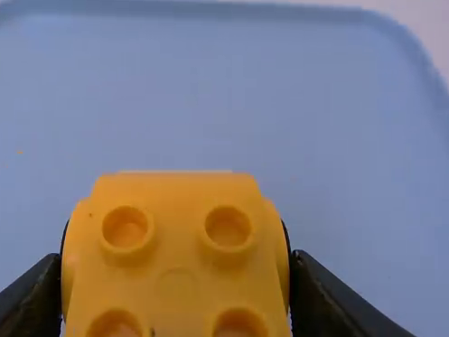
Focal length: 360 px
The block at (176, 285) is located 2.0 centimeters from the end effector's fingertips.
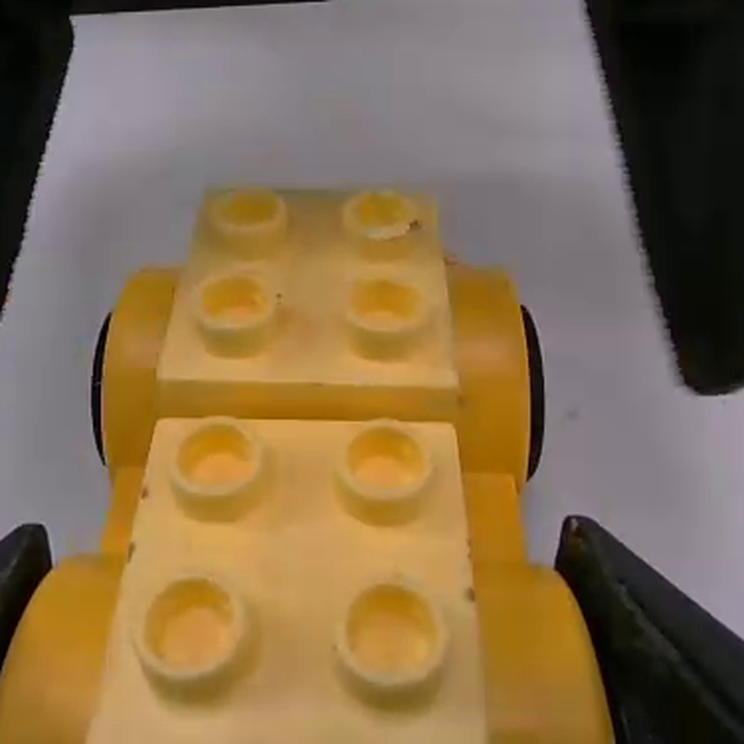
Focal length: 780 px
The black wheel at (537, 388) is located 3.9 centimeters from the end effector's fingertips.
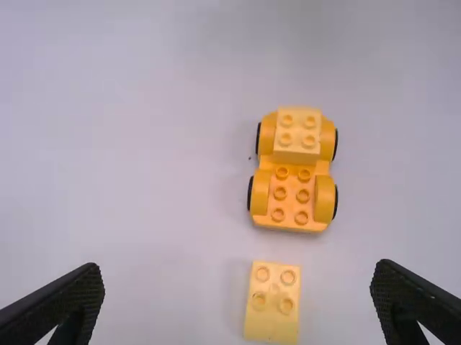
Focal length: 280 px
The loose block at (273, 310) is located 9.1 centimeters from the end effector's fingertips.
